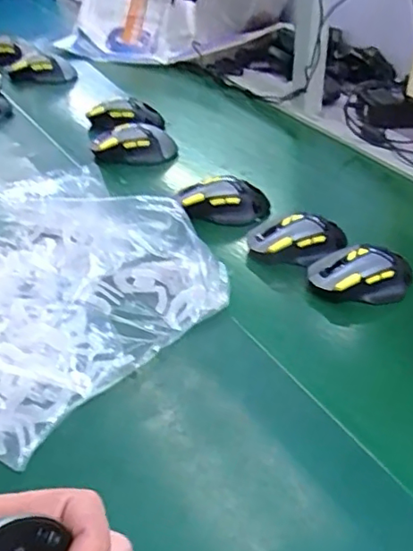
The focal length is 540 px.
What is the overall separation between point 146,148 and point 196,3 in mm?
649

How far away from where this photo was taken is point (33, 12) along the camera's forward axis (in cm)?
169.3

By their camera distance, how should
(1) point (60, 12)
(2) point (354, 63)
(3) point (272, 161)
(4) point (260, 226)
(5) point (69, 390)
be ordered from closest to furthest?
(5) point (69, 390), (4) point (260, 226), (3) point (272, 161), (2) point (354, 63), (1) point (60, 12)

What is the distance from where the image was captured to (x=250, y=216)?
69.0 cm

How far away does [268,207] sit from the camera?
711 millimetres

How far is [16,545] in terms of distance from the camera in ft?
0.761

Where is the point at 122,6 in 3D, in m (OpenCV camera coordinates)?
(-0.168, -0.567, 1.346)

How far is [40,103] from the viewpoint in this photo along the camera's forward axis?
1061 millimetres

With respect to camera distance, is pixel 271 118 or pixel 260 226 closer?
pixel 260 226

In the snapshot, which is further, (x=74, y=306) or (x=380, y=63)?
(x=380, y=63)

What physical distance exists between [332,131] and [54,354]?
0.666m

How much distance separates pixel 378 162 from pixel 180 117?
1.165ft

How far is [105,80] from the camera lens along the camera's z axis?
115.9cm

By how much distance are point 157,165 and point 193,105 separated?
0.867 ft

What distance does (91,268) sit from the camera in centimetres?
54.4

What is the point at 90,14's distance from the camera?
4.703ft

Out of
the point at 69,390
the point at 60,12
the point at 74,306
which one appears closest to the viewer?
the point at 69,390

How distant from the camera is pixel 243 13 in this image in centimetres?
127.2

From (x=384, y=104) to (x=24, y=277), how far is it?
0.687 m

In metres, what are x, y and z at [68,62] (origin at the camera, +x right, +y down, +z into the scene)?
(-0.255, -0.397, 1.191)

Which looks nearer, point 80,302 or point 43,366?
point 43,366

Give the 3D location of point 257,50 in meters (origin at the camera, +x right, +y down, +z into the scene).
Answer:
(0.118, -0.461, 1.245)

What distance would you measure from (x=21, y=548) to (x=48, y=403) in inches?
8.03
